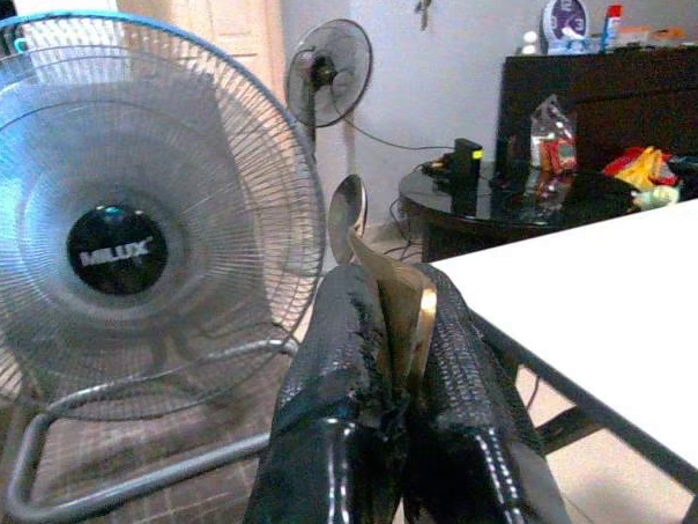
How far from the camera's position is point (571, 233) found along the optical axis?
523 mm

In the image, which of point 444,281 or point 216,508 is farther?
point 216,508

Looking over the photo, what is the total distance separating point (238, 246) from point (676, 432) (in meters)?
0.40

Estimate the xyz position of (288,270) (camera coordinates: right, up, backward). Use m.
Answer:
(-0.070, -0.009, -0.538)

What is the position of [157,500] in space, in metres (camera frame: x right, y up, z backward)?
(-0.208, -0.259, -0.511)

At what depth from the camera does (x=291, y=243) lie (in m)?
0.52

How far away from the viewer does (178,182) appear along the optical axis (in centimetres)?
46.1

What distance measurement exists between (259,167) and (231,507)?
36.8 cm

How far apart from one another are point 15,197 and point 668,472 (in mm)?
532

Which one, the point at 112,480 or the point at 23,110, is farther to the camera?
the point at 112,480

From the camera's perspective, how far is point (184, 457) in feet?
1.80

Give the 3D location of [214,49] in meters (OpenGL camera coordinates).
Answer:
(-0.131, 0.207, -0.448)

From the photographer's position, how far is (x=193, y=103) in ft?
1.50

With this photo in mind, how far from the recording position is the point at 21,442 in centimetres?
60.2

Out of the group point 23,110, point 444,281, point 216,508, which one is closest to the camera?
point 444,281

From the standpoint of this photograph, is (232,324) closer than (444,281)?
No

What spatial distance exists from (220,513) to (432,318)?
0.54m

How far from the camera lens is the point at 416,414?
62 millimetres

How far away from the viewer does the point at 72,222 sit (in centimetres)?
43.8

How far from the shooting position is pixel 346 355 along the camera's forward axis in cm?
6.2

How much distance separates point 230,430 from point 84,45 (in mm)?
443

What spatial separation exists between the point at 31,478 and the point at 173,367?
21.5 cm

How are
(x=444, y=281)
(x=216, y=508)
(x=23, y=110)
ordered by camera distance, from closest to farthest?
(x=444, y=281)
(x=23, y=110)
(x=216, y=508)
